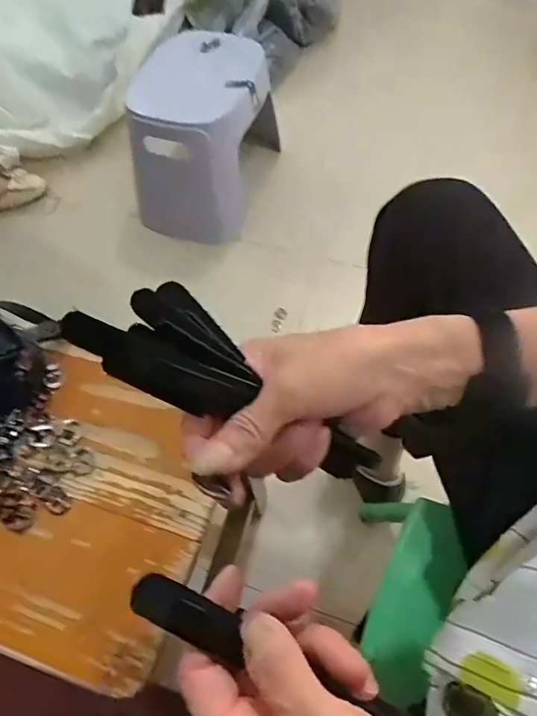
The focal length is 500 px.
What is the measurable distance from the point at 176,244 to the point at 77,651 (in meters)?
0.845

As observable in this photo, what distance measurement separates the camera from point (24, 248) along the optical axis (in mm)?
1096

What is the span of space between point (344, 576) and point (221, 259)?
0.648 meters

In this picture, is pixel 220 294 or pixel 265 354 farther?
pixel 220 294

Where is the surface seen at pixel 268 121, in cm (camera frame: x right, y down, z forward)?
(0.1, -52.5, 111.1)

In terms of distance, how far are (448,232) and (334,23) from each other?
126.1 cm

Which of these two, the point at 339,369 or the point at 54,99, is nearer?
the point at 339,369

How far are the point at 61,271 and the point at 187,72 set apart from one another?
1.620ft

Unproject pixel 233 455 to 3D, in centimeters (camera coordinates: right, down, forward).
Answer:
(-1.7, 4.6, 23.4)

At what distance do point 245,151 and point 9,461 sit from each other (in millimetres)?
982

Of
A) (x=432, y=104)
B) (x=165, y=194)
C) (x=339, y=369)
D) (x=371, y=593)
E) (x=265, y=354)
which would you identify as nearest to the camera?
(x=339, y=369)

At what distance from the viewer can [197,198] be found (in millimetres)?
952

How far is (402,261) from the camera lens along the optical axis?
0.463m

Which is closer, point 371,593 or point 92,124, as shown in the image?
point 371,593

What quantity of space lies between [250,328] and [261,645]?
93.1 centimetres

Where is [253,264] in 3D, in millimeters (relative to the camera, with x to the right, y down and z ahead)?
(-32, -193, 1030)

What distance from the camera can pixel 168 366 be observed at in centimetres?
24.5

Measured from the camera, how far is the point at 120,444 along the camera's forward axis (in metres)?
0.388

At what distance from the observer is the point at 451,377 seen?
0.853 feet

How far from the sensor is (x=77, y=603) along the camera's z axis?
33.2 cm

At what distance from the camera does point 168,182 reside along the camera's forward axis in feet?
3.080

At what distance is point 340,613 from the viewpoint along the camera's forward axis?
0.669m

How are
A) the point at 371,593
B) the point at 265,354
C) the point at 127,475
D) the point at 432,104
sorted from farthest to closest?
1. the point at 432,104
2. the point at 371,593
3. the point at 127,475
4. the point at 265,354
